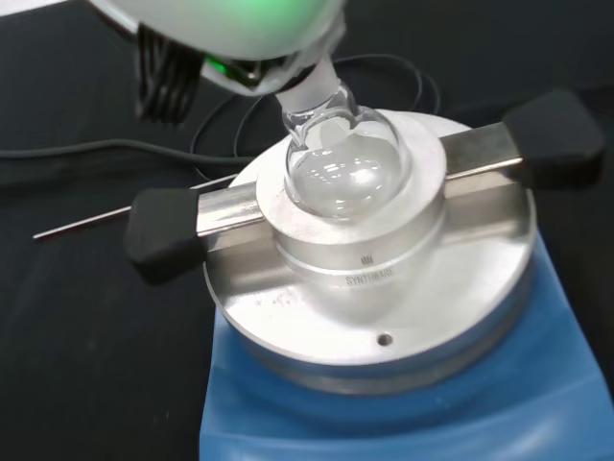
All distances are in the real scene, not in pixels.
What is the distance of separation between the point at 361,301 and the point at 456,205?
0.06 m

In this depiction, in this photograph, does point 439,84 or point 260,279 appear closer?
point 260,279

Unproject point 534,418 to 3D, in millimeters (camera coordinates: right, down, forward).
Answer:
(85, 71, 224)

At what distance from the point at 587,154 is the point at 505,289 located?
0.06 m

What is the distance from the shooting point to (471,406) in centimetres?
23.4

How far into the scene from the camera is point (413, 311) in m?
0.23

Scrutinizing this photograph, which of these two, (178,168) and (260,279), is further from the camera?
(178,168)

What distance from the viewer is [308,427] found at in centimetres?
24.5

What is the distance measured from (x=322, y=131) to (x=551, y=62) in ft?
1.01

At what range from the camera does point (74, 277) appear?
39.6cm

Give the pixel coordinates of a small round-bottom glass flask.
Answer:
(344, 163)

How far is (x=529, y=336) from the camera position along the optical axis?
247 millimetres

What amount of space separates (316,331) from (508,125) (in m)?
0.12

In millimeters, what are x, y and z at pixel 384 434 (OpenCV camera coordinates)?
(30, 81, 235)

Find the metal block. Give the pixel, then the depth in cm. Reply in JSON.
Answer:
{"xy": [374, 279], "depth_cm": 23.5}

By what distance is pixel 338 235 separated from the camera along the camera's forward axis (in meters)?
0.22

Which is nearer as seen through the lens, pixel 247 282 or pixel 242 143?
pixel 247 282

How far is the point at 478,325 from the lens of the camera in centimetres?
22.5

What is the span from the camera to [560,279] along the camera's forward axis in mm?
324
